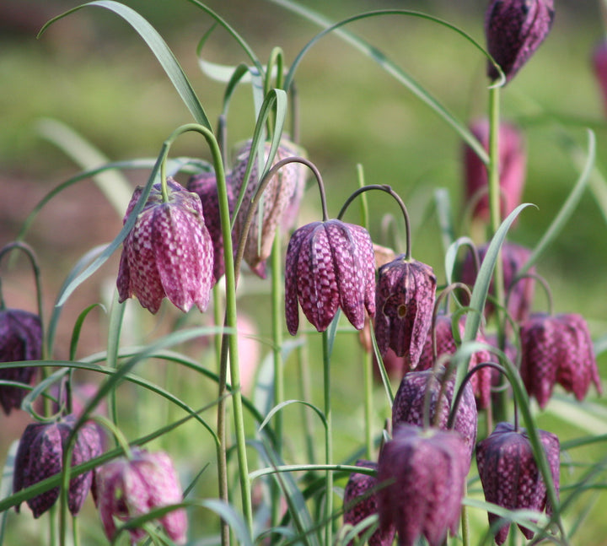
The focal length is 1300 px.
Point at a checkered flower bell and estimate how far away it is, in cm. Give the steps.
Pixel: (273, 202)
Opposite edges: (255, 272), (283, 138)
Size in the image = sqrt((283 - 255)^2 + (272 - 138)^2) = 137 px
Real size ≈ 4.4 cm
Distance from the camera = focal length * real size / size in the image = 1300 * 4.4 / 137 = 41.8 cm
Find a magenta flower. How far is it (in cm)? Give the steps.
Pixel: (167, 251)
Opposite edges: (155, 312), (169, 179)
Size in the image = sqrt((169 - 155)^2 + (312 - 179)^2) = 134 px
Real size ≈ 3.7 cm
Distance from the camera = focal length * real size / size in the image = 1300 * 3.7 / 134 = 35.9 cm
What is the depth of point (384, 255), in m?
0.430
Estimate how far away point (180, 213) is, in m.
0.354
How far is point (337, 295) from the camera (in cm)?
36.8
